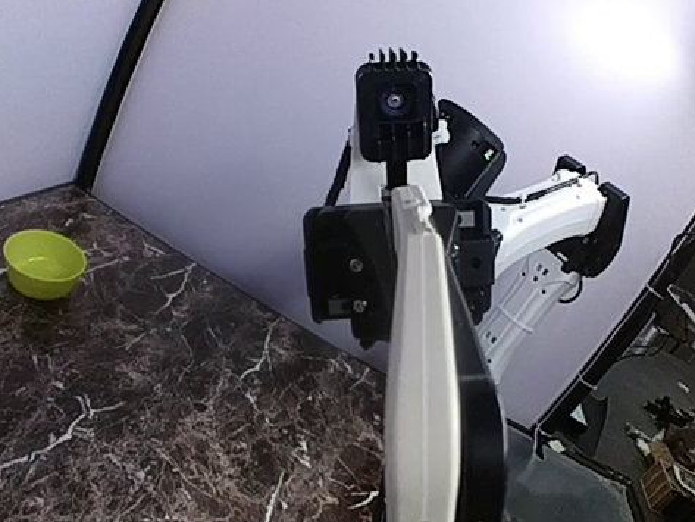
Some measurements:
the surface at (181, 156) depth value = 88.0 cm
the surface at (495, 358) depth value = 59.7 cm
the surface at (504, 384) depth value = 87.3 cm
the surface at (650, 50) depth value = 65.2 cm
